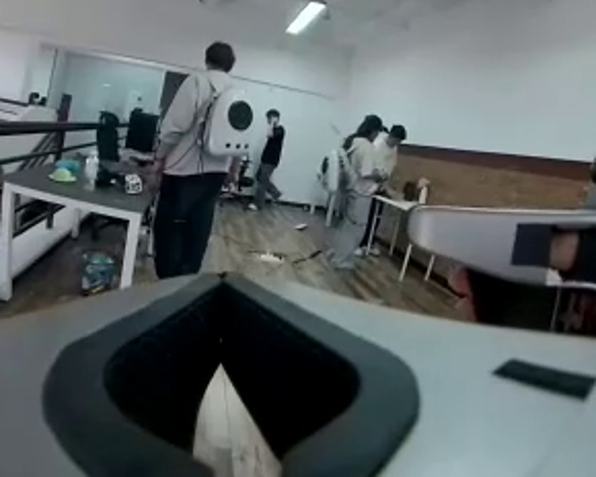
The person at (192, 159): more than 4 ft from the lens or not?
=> Yes
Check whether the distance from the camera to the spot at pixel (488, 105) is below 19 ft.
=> Yes
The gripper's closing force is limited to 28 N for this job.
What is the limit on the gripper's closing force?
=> 28 N
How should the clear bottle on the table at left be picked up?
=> Grip it gently around the middle and keep it upright so it doesn't get crushed or spill.
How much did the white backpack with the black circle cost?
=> The photo can't show that.
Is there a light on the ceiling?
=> Yes, there is.
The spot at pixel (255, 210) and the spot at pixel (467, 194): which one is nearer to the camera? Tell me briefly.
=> The spot at pixel (467, 194), I think.
